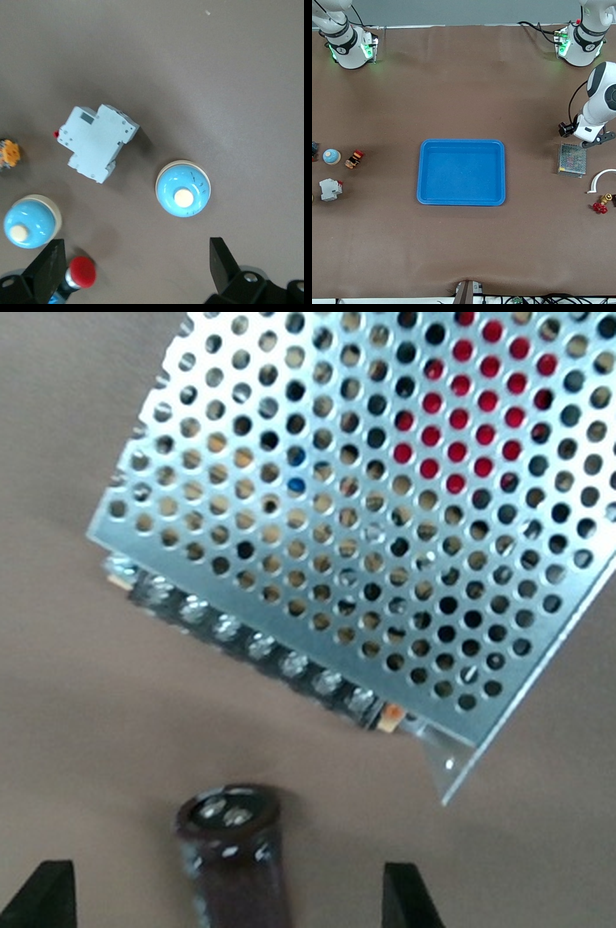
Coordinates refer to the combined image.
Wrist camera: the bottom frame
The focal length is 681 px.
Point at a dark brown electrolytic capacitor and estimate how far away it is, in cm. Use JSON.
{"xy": [244, 900], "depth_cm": 18.4}
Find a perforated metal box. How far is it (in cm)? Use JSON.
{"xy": [439, 474], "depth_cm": 14.2}
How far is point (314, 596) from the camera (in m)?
0.15
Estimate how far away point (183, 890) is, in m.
0.21
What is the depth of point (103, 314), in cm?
16.2
